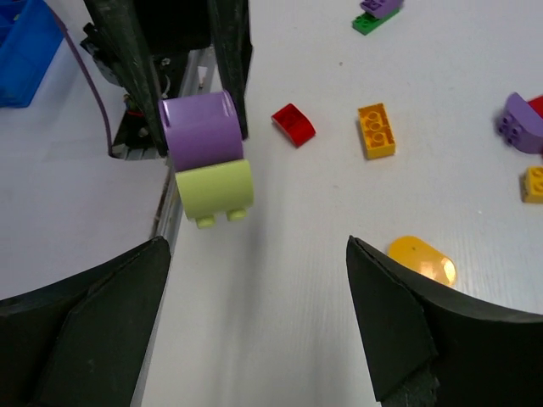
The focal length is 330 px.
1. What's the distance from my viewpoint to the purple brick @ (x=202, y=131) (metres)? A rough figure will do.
The depth is 0.15 m.
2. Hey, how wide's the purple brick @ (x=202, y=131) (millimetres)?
Roughly 32 mm.
